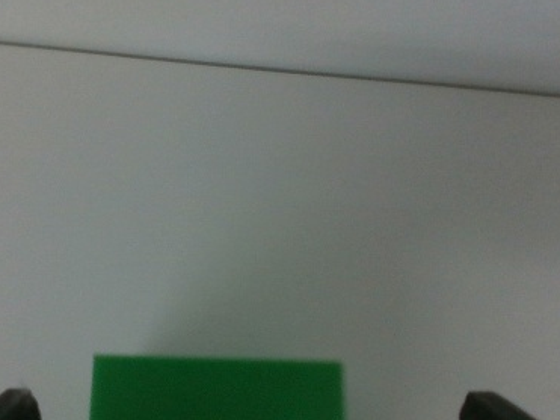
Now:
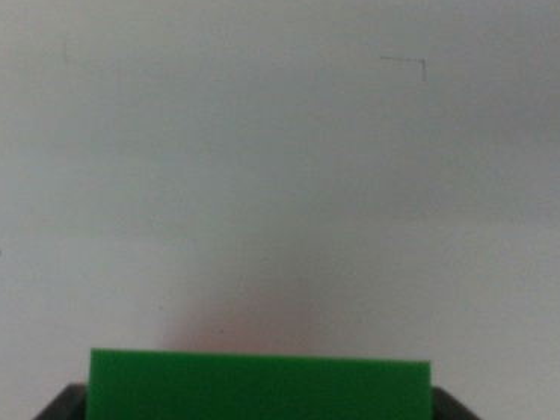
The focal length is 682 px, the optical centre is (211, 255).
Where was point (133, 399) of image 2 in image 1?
moved
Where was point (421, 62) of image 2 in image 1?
out of view
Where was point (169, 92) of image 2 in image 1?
out of view
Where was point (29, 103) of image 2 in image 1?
out of view
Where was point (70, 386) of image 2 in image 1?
on the gripper
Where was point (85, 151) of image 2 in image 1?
out of view
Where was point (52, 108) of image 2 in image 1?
out of view
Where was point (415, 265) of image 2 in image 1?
out of view
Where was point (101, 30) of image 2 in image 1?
out of view
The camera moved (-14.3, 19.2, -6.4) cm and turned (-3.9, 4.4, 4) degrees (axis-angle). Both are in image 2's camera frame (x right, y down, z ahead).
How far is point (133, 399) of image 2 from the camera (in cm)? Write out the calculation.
In image 1: it moved, so can't triangulate
Estimated depth: about 10.7 cm
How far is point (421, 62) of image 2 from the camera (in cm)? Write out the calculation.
In image 1: out of view, so can't triangulate
Estimated depth: about 22.5 cm
